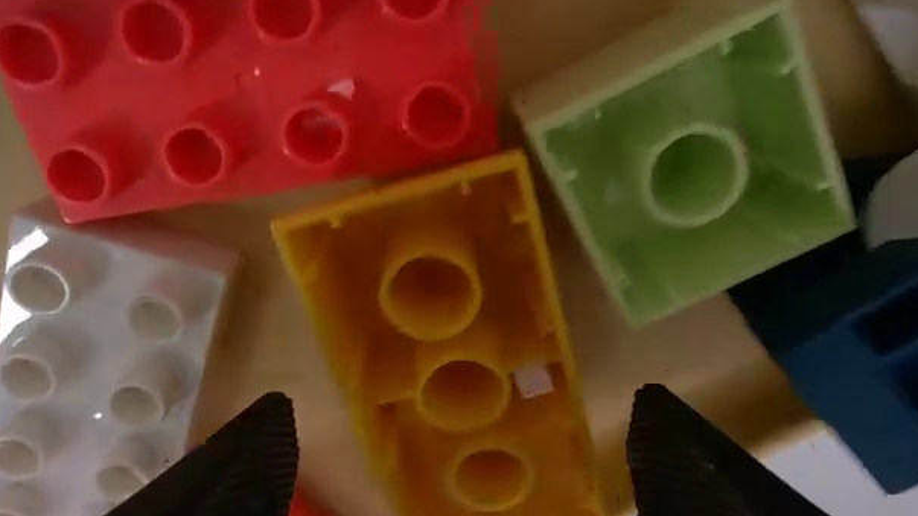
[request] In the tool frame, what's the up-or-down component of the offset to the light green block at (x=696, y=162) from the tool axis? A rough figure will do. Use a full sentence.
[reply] In the gripper frame, the vertical correction needed to align with the light green block at (x=696, y=162) is 4 cm up.
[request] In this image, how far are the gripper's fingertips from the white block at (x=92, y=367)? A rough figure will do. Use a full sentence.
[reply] Distance from the claw tips to the white block at (x=92, y=367) is estimated at 6 cm.
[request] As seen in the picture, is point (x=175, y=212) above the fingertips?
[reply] Yes.
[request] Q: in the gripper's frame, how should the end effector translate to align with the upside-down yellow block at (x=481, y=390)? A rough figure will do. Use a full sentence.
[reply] To point right at the upside-down yellow block at (x=481, y=390), I need to shift 0 cm to the right and 1 cm up.
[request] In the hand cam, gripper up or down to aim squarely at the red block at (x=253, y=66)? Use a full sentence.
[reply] Judging by the wrist camera, the tool tip reaches alignment with the red block at (x=253, y=66) by moving up.
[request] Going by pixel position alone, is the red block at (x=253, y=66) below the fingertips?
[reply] No.
